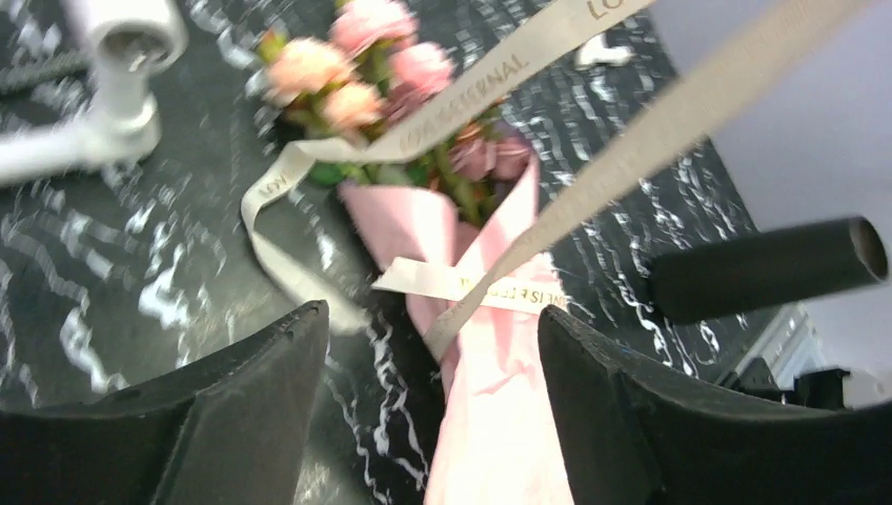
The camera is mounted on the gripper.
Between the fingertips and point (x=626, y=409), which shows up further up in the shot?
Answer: the fingertips
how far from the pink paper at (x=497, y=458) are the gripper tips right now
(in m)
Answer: 0.254 m
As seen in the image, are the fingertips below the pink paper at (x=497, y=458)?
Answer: no
